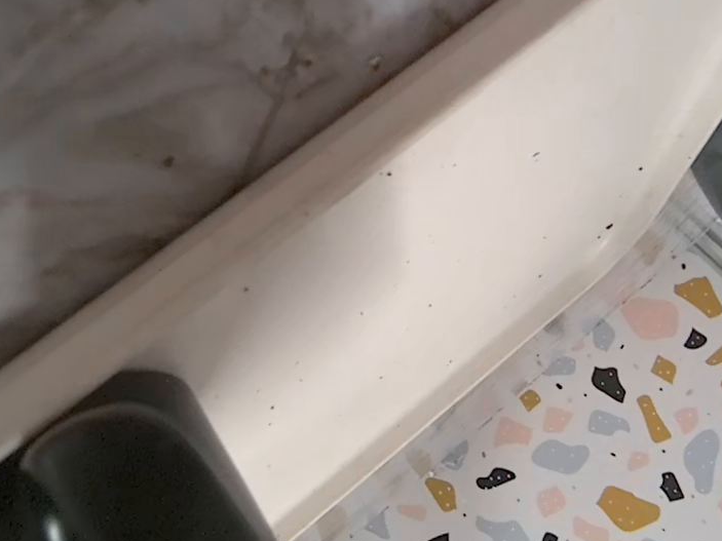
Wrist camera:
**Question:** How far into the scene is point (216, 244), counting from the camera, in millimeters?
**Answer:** 104 millimeters.

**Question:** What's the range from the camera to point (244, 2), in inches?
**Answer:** 3.4 inches.

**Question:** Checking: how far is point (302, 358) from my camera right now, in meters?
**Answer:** 0.196 meters.

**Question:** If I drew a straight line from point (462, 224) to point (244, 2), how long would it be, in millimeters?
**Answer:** 126 millimeters.

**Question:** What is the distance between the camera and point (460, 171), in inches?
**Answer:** 6.7 inches.

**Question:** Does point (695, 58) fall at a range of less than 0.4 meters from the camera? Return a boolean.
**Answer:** True

